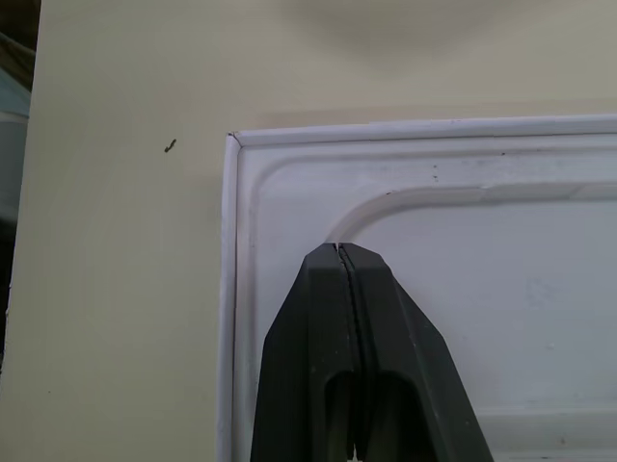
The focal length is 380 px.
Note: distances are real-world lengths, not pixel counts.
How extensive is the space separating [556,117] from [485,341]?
6.6 centimetres

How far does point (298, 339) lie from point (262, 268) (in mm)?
40

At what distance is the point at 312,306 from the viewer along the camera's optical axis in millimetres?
67

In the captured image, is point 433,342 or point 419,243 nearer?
point 433,342

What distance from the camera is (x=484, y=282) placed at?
101mm

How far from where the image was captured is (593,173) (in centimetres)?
10.4

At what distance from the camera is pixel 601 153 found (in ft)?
0.344

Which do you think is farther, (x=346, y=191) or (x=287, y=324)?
(x=346, y=191)

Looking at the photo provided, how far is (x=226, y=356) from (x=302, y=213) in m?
0.043

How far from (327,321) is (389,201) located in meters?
0.053

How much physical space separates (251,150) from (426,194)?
0.051 m

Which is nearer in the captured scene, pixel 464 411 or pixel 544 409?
pixel 464 411

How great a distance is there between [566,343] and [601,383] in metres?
0.011

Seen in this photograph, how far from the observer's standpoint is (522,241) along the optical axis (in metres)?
0.104

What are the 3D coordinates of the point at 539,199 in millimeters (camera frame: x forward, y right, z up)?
(106, 66, 9)

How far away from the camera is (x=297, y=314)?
6.8 cm

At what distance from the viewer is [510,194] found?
0.106 metres

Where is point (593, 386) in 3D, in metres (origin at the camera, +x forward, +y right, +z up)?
(0.092, 0.071, -0.038)

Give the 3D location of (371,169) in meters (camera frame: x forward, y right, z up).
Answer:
(0.108, 0.019, 0.017)

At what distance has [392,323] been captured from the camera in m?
0.064

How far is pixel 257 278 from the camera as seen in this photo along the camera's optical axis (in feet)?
0.330
